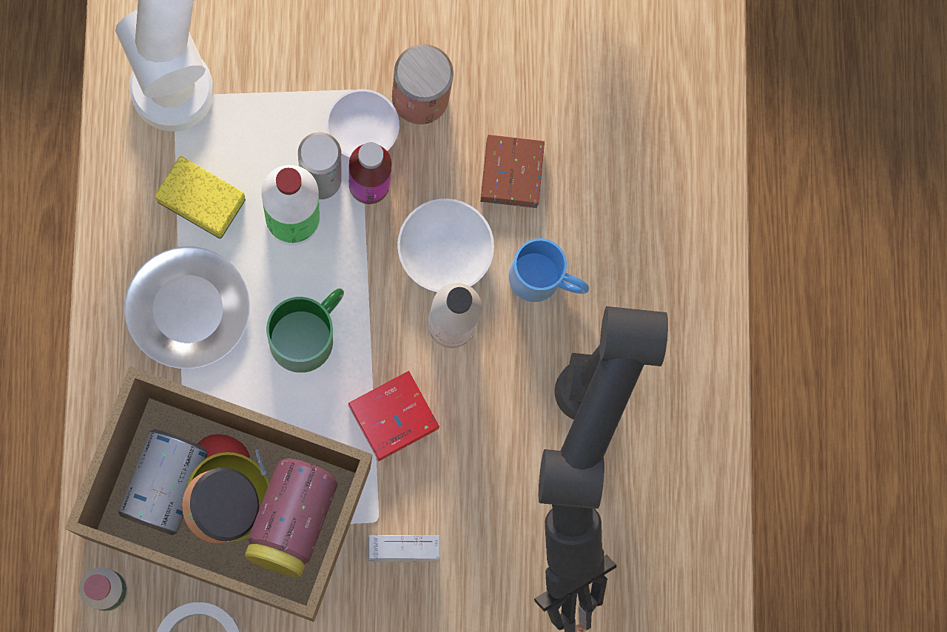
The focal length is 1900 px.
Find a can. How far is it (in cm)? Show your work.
Pixel: (422, 83)
Endpoints: (393, 81), (450, 86)
Size in pixels = sqrt((450 - 393)^2 + (86 - 81)^2) = 57 px
Physical size: about 7.1 cm
Distance = focal length * physical size / size in pixels = 1900 * 7.1 / 57 = 236.7 cm
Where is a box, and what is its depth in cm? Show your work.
Pixel: (404, 548)
Endpoints: (368, 548), (439, 548)
Size in pixels = 439 - 368 = 71 px
Physical size: about 8.5 cm
Distance = focal length * physical size / size in pixels = 1900 * 8.5 / 71 = 227.5 cm
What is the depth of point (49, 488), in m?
2.965
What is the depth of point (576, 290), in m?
2.405
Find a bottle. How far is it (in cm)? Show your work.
Pixel: (103, 589)
Endpoints: (96, 608), (109, 569)
Size in pixels = sqrt((109 - 96)^2 + (608 - 569)^2) = 41 px
Physical size: about 4.8 cm
Distance = focal length * physical size / size in pixels = 1900 * 4.8 / 41 = 222.4 cm
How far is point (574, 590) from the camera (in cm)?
215.4
